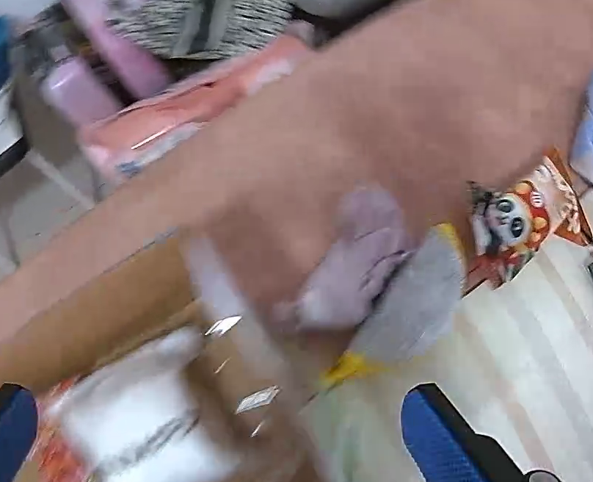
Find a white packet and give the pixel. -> (147, 440)
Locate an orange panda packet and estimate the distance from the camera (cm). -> (514, 225), 30.8 cm
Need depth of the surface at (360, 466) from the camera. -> 29.8 cm.
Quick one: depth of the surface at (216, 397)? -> 30.9 cm.
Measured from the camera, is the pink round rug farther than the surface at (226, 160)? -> Not in view.
